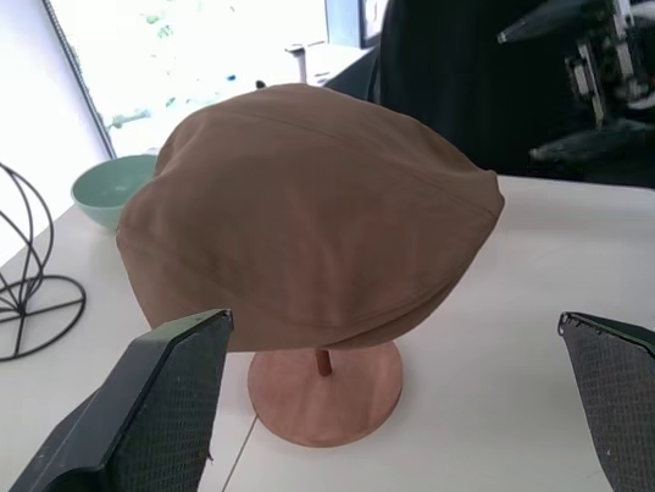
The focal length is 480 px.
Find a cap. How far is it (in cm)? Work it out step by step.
Pixel: (310, 214)
Edge pixels: (150, 181), (462, 274)
Apparent size = sqrt((462 - 150)^2 + (274 - 181)^2) = 326 px
Real size: about 17.2 cm
Depth = focal length * real size / apparent size = 480 * 17.2 / 326 = 25.3 cm
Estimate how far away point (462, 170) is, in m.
0.292
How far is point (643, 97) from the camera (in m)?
0.296
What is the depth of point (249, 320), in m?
0.248
